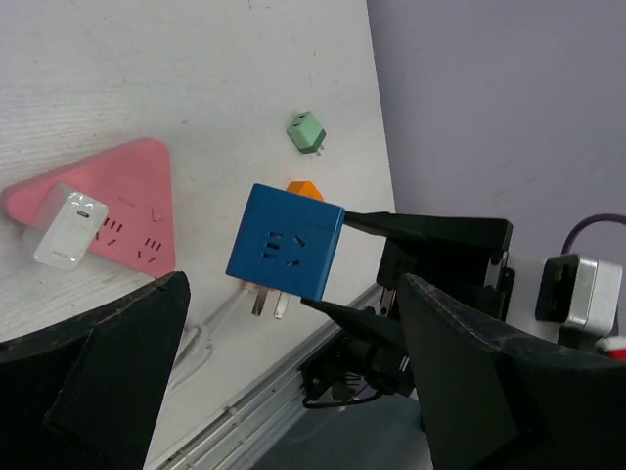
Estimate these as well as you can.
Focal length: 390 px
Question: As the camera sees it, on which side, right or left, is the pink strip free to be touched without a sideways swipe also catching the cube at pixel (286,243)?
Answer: Left.

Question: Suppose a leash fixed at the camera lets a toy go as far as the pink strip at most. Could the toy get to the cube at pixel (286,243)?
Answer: Yes.

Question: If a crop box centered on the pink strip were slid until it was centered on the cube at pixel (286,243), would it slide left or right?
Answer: Right.

